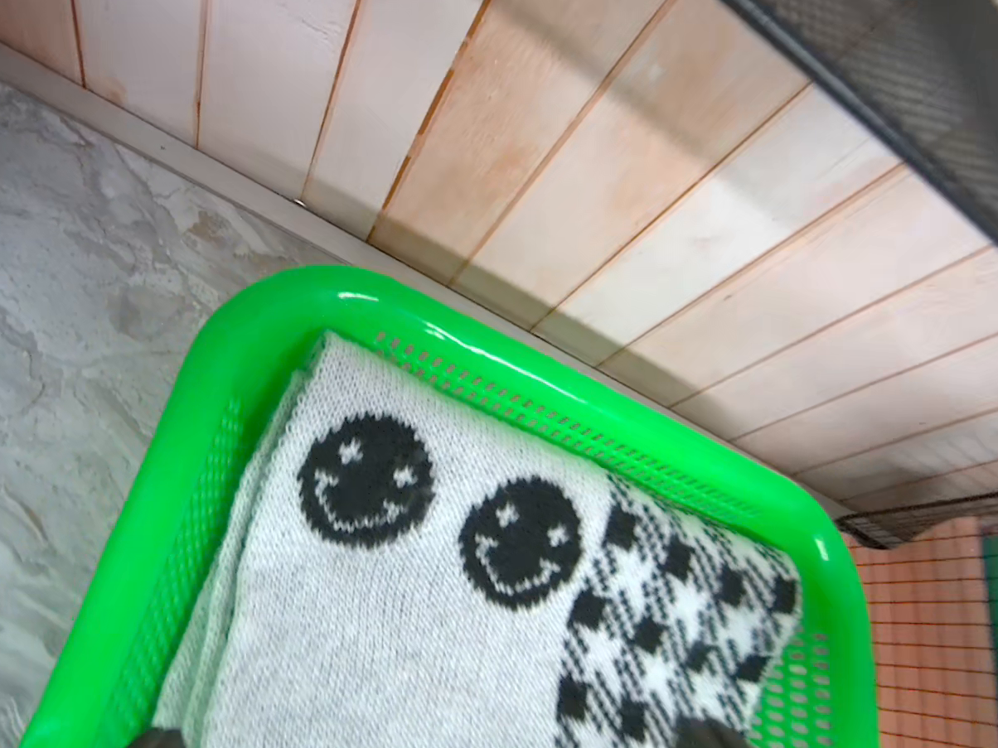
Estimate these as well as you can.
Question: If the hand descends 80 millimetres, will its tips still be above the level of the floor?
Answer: Yes

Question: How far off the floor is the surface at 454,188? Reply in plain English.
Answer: It's 52 millimetres up.

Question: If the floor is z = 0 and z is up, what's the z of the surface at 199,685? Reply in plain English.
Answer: Its height is 48 millimetres.

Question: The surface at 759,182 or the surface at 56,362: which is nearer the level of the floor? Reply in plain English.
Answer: The surface at 56,362 is lower.

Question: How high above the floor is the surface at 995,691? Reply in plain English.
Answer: Its height is 91 millimetres.

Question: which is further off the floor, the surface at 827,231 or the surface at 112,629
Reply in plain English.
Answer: The surface at 827,231 is higher.

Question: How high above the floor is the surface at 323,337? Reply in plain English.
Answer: It's 83 millimetres up.

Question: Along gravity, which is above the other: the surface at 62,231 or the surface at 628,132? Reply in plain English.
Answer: The surface at 628,132 is higher.

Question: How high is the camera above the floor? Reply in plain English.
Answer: The camera is at 298 millimetres.

